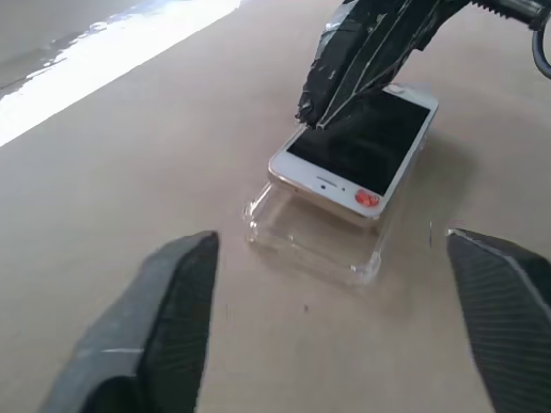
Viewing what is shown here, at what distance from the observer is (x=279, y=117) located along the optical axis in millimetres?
239

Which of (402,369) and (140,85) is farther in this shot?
(140,85)

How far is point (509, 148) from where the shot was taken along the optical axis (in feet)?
0.807

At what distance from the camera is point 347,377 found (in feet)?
0.448

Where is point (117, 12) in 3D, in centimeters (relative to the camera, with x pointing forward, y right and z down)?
(31.0, -11.3, -14.0)

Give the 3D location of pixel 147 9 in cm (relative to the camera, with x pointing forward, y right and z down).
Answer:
(31.9, -9.4, -14.7)

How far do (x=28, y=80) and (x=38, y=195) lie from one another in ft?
0.310

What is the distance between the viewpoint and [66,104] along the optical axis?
226mm

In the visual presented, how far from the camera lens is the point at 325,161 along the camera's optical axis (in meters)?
0.189

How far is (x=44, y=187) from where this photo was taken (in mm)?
181

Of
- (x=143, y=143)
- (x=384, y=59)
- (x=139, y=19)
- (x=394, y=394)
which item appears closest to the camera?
(x=394, y=394)

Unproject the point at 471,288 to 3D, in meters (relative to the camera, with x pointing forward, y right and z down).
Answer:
(0.090, 0.043, 0.018)

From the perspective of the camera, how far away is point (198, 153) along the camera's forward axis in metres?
0.210

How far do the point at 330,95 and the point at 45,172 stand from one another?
12.7cm

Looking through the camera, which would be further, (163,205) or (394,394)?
(163,205)

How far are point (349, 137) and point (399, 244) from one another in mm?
57

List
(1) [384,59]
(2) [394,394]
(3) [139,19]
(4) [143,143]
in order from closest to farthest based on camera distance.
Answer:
(2) [394,394] → (1) [384,59] → (4) [143,143] → (3) [139,19]

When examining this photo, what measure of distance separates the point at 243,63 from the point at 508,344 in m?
0.244

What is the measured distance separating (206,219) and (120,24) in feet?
0.630

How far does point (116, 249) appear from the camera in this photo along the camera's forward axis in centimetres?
16.3

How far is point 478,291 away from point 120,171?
0.524 feet

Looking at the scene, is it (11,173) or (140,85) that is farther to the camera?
(140,85)

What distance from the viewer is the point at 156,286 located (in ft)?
0.231
